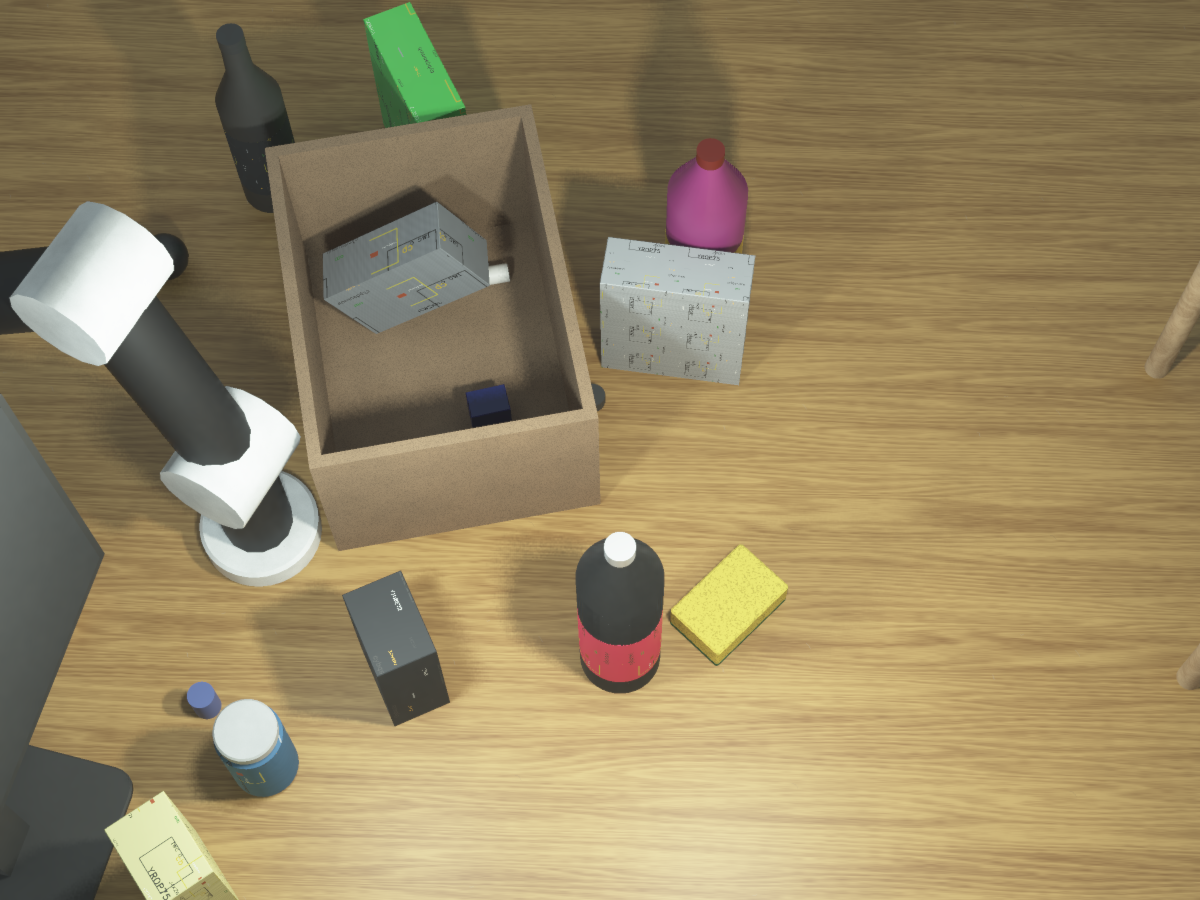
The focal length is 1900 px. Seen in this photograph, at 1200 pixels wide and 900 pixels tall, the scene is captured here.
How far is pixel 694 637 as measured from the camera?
6.747 ft

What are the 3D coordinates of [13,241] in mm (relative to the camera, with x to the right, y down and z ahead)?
(-715, -254, 2313)

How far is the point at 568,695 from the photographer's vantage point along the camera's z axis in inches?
81.05

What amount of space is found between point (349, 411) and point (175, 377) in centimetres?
42.4

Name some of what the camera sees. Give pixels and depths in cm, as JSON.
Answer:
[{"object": "jar", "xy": [255, 747], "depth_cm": 190.2}, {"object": "box", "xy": [397, 647], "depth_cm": 190.7}]

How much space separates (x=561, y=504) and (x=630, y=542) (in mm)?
346

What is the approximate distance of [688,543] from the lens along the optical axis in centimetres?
213.4

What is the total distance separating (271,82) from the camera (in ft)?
7.091

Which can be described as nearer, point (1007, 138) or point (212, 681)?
point (212, 681)

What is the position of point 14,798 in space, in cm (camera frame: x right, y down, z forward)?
(-61.9, 36.8, 200.6)

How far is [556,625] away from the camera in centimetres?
209.3

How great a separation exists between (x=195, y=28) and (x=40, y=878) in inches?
43.32

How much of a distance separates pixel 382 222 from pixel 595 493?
42.8 cm

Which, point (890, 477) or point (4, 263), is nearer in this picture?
point (4, 263)

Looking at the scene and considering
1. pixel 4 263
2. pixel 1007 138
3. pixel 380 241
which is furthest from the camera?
pixel 1007 138

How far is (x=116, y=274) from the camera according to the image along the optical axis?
168.3cm

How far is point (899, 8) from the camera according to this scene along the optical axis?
8.041ft

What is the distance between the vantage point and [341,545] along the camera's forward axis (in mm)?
2121
